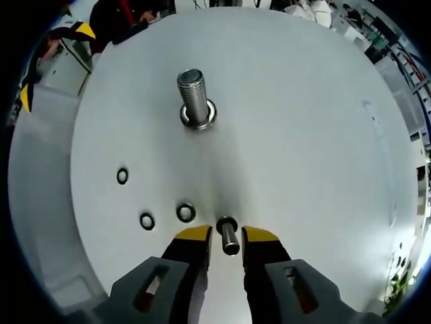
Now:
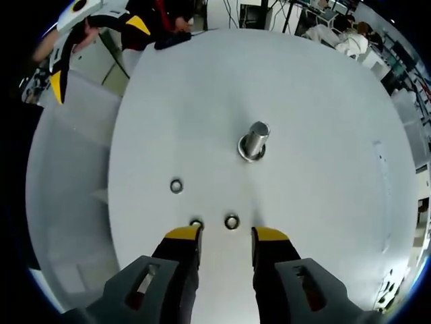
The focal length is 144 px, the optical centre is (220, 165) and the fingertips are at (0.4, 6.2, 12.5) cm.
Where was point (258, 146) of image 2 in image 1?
[200, 104]
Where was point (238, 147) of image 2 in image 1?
[181, 115]
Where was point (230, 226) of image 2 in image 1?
[183, 218]
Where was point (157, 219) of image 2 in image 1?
[111, 217]
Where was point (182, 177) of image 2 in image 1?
[127, 164]
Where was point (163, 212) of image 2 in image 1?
[114, 208]
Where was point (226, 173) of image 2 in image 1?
[174, 151]
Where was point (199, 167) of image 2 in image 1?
[144, 149]
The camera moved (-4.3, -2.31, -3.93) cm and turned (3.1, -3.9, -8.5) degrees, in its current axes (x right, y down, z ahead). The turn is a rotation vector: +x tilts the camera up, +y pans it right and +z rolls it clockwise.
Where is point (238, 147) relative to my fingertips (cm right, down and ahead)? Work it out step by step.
Same point in image 1: (181, 115)
Lens distortion: small
Without the rotation = (181, 115) rotated by (-3.1, 3.9, 8.5) degrees = (199, 120)
Parallax in x = 199 - 238 = -39 px
Pixels from centre = 199 - 220 = -21 px
Depth = (focal length * move right - pixels from centre * move ahead) / parallax = (144 * (-4.3) - (-21) * (-3.93)) / (-39) = (-619.2 - 82.53) / (-39) = -701.73 / (-39) = 18.0 cm
Right of the camera = (x - centre x) * depth / focal length = (238 - 220) * 18.0 / 144 = 2.2 cm
Down from the camera = (y - centre y) * depth / focal length = (147 - 165) * 18.0 / 144 = -2.2 cm
Offset = (right, down, depth) - fingertips = (2.2, -2.2, 18.0) - (0.4, 6.2, 12.5) = (1.8, -8.4, 5.5) cm
Would closing now pinch that exact spot? no
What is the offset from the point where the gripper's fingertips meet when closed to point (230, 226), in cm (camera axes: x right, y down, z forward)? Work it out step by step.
Same point in image 1: (183, 218)
Lens distortion: too large to triangulate
Depth ≈ 16.5 cm
Right of the camera ≈ 1.3 cm
Down from the camera ≈ 7.6 cm
Offset = (right, down, depth) - fingertips = (1.3, 7.6, 16.5) - (0.4, 6.2, 12.5) = (0.9, 1.4, 4.0) cm
Would closing now pinch that exact spot? no
